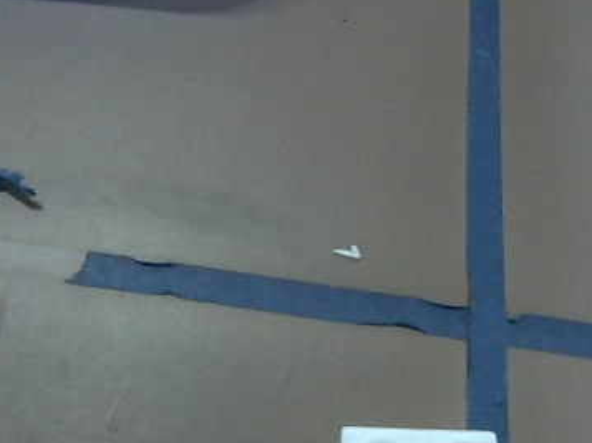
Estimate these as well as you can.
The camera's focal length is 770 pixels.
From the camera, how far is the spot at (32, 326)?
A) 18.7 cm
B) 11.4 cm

A

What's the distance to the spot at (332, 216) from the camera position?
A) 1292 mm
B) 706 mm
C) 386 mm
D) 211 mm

D

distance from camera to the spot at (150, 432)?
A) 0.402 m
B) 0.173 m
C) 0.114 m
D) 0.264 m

B

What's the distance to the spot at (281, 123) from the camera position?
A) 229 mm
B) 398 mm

A

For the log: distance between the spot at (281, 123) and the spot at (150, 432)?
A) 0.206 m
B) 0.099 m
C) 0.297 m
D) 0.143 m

B

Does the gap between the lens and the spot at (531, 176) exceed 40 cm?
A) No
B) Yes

A

